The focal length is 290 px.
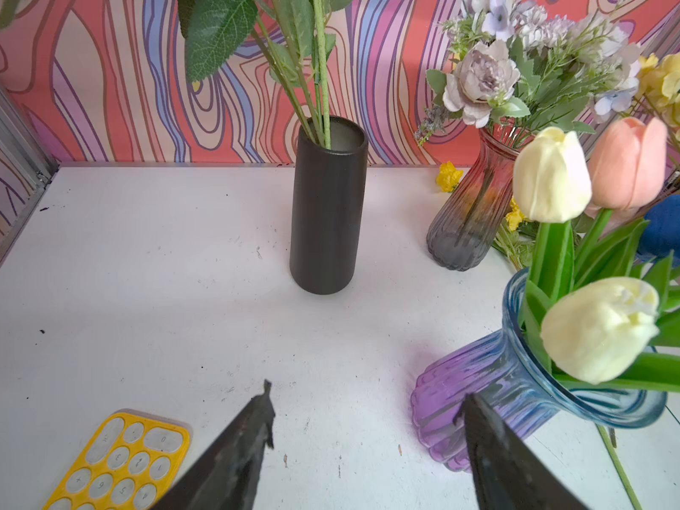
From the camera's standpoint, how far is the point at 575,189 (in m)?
0.126

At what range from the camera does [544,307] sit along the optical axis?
137 millimetres

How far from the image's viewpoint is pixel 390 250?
0.487 metres

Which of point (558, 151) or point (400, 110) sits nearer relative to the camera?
point (558, 151)

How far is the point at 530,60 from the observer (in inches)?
11.27

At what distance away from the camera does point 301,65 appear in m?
0.287

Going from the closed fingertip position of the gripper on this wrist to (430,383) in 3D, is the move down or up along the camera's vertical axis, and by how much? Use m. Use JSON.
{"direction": "down", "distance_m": 0.076}

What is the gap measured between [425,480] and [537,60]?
44.7cm

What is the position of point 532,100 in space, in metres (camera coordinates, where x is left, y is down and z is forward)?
(-0.229, -0.171, 0.316)

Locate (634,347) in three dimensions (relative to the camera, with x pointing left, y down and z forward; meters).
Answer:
(-0.105, 0.031, 0.093)

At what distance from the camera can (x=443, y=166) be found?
0.605m

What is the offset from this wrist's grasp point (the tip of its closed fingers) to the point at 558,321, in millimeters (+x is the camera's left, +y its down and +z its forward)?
(-85, -22, 18)

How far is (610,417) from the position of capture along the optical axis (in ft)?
0.467

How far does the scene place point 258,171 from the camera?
0.566 meters

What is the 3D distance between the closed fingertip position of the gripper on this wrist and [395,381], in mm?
284

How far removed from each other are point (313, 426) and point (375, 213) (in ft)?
1.135

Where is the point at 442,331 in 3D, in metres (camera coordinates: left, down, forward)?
(-0.149, 0.104, 0.403)

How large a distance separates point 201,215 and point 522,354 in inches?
18.78

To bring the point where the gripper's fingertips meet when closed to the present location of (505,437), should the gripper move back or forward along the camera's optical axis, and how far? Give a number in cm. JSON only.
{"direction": "back", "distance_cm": 2.6}

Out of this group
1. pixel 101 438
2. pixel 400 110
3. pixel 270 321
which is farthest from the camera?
pixel 400 110

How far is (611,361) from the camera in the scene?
9.9 centimetres

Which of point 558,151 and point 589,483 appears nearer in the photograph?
point 558,151

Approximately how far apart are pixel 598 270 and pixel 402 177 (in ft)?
1.559

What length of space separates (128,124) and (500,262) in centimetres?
69.1

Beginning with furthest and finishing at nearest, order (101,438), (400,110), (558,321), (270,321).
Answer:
1. (400,110)
2. (270,321)
3. (101,438)
4. (558,321)

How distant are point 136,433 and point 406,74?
0.635 meters
